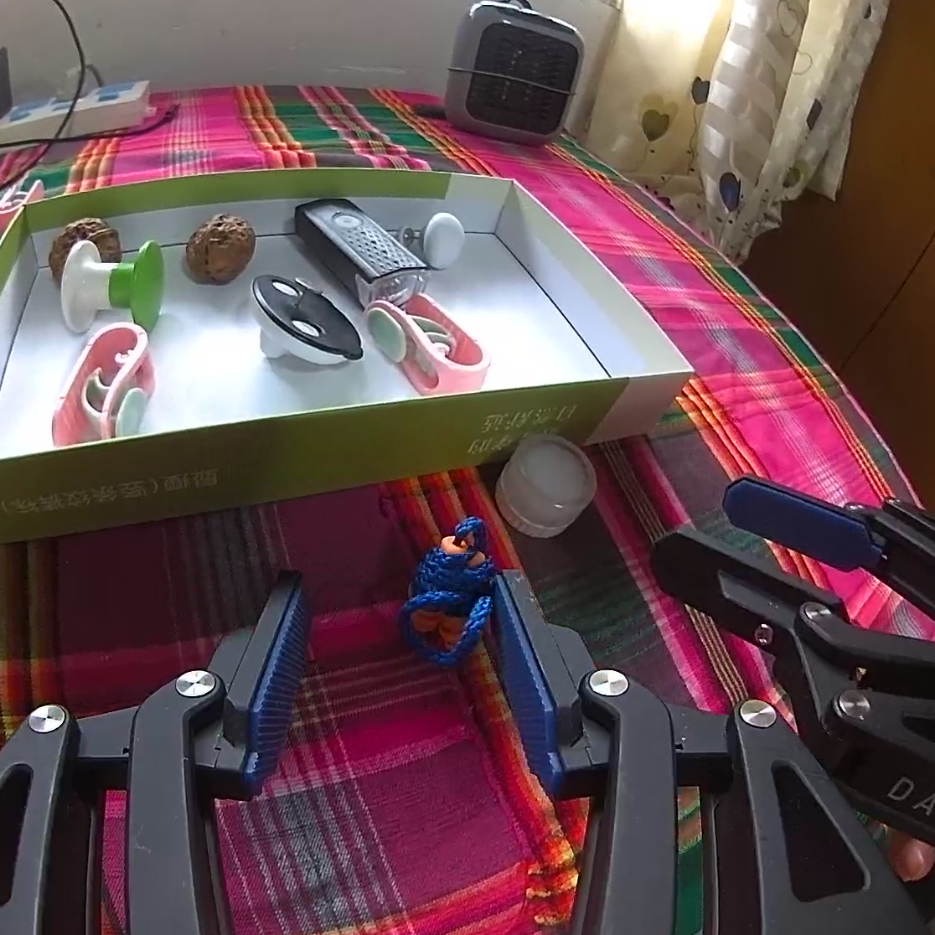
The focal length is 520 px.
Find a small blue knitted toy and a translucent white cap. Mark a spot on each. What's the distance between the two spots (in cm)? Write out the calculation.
Small blue knitted toy: pixel (448, 605), depth ≈ 11.3 cm
Translucent white cap: pixel (547, 483), depth ≈ 14.1 cm
Difference across the image ≈ 4.0 cm
Depth difference = 14.1 − 11.3 = 2.8 cm
Total distance = √(difference across the image² + depth difference²) = √(4.0² + 2.8²) = 4.9 cm
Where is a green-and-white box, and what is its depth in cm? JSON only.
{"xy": [266, 462], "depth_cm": 12.3}
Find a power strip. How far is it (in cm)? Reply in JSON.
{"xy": [65, 115], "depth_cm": 27.5}
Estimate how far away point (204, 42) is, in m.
0.407
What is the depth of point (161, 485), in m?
0.117
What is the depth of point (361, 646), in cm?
12.2
